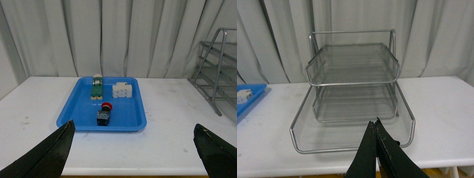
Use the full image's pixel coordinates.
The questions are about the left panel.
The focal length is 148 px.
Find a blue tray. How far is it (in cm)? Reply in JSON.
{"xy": [129, 118], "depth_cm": 49.7}
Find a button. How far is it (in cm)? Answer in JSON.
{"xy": [104, 114], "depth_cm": 46.2}
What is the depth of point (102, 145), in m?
0.400
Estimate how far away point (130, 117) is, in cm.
50.1
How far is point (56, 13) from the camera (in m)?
0.575
